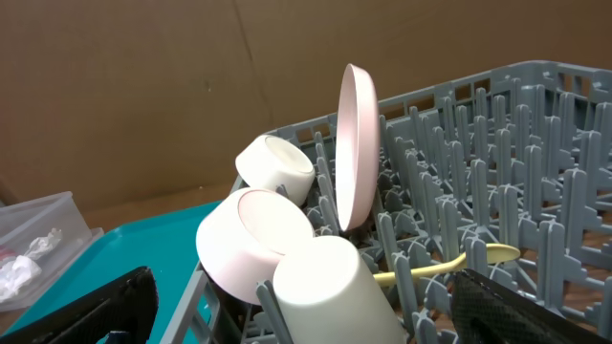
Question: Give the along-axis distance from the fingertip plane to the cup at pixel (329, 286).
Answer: 6 centimeters

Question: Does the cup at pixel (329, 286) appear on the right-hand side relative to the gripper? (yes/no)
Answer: yes

